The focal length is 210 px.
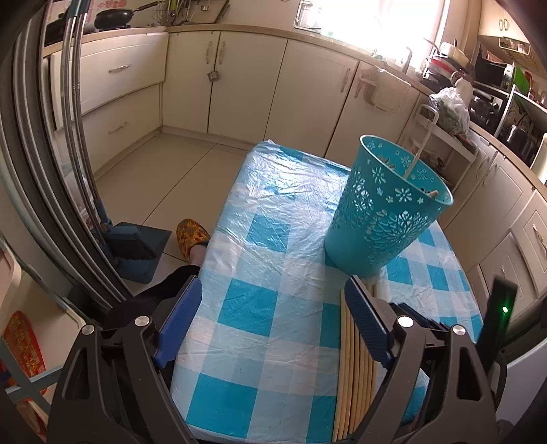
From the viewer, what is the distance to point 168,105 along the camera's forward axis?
1088 millimetres

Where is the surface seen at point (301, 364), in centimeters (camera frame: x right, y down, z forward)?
(3.0, 14.4, 17.5)

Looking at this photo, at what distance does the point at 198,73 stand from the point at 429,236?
1.29 m

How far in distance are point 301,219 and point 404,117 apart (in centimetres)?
102.0

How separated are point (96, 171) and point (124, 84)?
0.47m

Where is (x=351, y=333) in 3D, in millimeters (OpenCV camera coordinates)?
(92, 129, 206)

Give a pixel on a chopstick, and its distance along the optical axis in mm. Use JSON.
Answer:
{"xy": [415, 159], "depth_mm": 230}

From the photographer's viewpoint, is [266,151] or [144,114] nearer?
[266,151]

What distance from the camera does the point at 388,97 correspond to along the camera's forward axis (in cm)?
73.1

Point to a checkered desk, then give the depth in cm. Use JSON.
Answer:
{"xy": [274, 259], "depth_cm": 26.1}

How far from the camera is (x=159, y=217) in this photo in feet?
2.60

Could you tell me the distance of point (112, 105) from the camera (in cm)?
69.2

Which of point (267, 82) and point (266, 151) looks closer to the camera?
point (266, 151)

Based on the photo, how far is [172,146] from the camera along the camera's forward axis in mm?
1175

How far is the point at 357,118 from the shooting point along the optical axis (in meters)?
0.95

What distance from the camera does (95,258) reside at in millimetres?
275

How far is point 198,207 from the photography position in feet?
2.88

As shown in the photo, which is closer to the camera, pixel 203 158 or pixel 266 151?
pixel 266 151

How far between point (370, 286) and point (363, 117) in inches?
39.09
